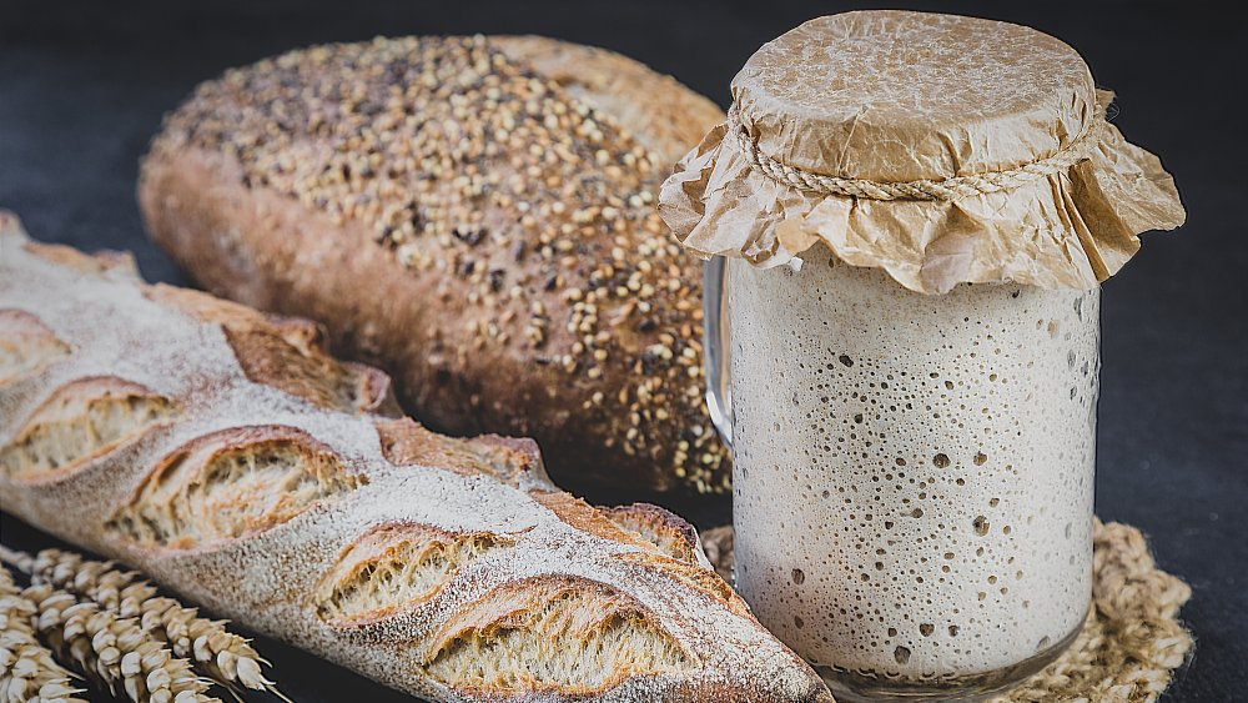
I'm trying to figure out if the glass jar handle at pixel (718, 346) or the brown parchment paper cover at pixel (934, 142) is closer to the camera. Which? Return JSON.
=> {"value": "brown parchment paper cover"}
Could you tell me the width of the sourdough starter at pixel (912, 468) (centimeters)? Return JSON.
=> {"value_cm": 8.8}
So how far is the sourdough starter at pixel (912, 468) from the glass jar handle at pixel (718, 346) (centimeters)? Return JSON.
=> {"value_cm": 8.7}
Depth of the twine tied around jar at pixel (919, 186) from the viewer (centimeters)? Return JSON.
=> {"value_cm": 49.6}
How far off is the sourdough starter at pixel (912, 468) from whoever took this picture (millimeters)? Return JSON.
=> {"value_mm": 534}
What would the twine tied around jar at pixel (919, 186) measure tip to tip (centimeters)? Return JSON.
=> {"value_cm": 7.2}
